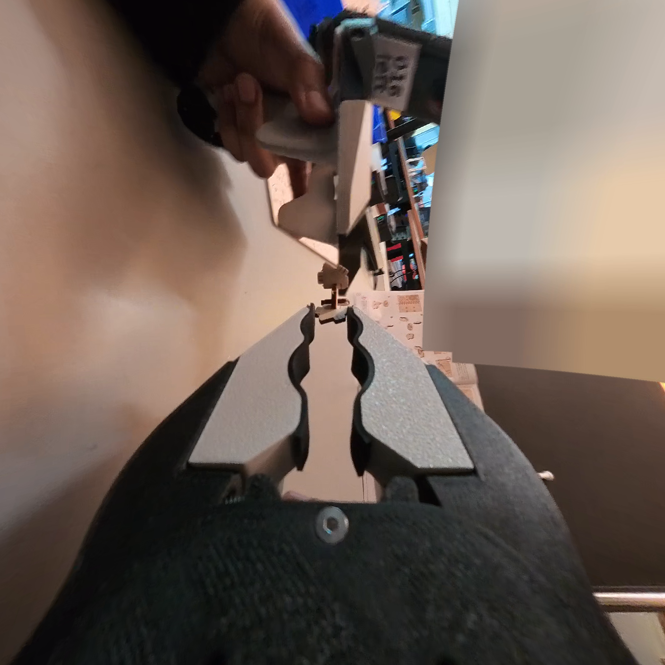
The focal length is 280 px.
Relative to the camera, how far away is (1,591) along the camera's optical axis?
0.083 meters

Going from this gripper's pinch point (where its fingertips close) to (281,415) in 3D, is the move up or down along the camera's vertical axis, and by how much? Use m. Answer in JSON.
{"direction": "down", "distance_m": 0.037}

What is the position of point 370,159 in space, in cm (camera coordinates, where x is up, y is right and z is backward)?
(7.9, 1.7, -12.8)

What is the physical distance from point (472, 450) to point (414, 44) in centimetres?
23.7

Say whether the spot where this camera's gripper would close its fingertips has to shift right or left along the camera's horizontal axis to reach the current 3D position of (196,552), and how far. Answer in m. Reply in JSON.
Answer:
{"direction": "left", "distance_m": 0.023}

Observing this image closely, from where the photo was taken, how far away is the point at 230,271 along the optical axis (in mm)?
205

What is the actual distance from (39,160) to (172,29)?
0.118m

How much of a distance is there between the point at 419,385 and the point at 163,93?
0.237 meters

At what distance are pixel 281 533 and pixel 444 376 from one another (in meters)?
0.064

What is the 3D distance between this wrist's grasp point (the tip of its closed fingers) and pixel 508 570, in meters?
0.123

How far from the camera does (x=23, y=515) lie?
0.090 metres

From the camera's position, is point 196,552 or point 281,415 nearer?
point 196,552

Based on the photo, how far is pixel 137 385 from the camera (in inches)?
5.12

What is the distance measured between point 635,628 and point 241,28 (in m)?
5.479

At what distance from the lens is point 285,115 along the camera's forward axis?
15.0 cm

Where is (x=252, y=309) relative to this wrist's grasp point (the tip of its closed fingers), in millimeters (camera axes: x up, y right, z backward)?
(3, -63, -66)

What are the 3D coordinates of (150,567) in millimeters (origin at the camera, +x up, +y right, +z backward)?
(-38, -29, -45)

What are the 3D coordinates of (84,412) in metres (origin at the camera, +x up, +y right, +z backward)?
(-0.032, -0.098, -0.110)

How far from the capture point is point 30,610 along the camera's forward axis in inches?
3.45

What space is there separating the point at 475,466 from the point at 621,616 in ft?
17.347

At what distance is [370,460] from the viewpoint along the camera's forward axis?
7.3 centimetres

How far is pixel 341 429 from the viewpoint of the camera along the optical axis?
325mm

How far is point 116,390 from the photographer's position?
122 millimetres

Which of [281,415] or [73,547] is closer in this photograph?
[281,415]

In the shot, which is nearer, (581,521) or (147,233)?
(147,233)

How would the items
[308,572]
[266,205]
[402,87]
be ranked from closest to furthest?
[308,572], [402,87], [266,205]

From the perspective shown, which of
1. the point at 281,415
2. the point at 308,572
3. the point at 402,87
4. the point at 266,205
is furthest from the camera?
the point at 266,205
